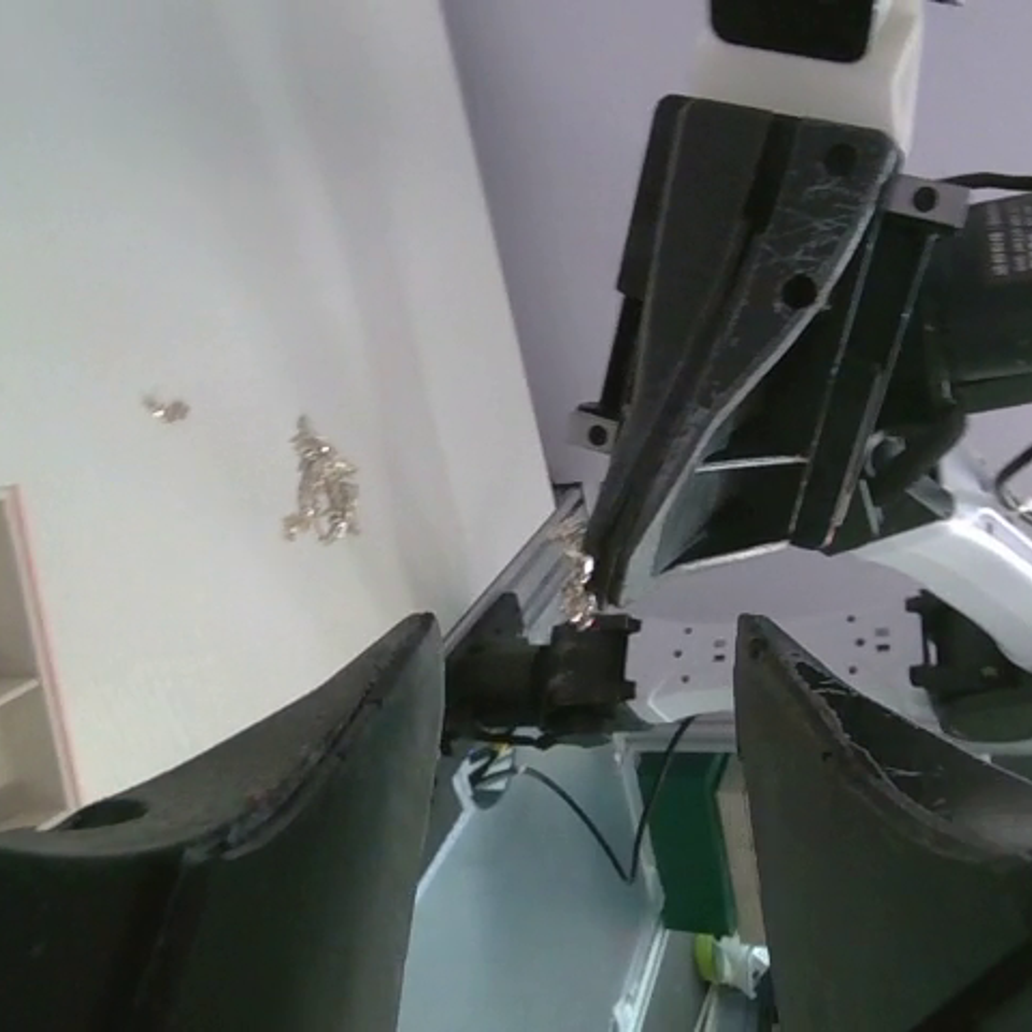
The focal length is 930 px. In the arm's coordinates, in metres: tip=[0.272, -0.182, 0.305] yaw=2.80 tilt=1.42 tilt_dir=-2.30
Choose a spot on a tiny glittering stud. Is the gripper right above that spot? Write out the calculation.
Tiny glittering stud: at (321, 517)
Spot straight below the gripper: left of the picture
Gap right in the picture ≈ 0.308 m
Gap up in the picture ≈ 0.133 m
Picture right, in the arm's axes = (cos(yaw), sin(yaw)) = (cos(2.80), sin(2.80)) = (-0.942, 0.335)
Picture up, in the arm's axes = (-sin(yaw), cos(yaw)) = (-0.335, -0.942)
Move = gap right × picture right + gap up × picture up = 0.308 × (-0.942, 0.335) + 0.133 × (-0.335, -0.942) = (-0.335, -0.022) m
New position = tip + move = (0.272, -0.182) + (-0.335, -0.022) = (-0.063, -0.204) m
Length of the move = √((-0.335)² + (-0.022)²) = 0.336 m
Lined up (within 0.02 m)? 0.336 ≥ 0.02, so no
